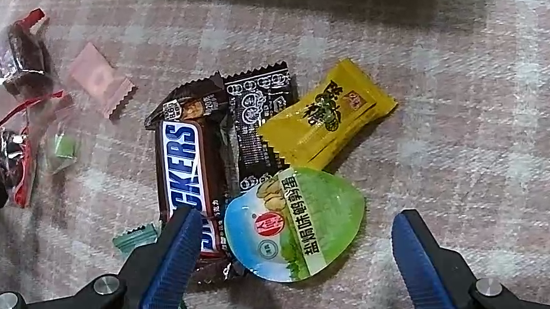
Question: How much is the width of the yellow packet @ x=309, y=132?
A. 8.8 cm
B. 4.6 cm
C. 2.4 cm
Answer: C

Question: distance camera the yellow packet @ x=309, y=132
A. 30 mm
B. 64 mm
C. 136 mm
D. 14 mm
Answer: C

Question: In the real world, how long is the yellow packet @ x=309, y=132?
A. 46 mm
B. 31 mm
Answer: A

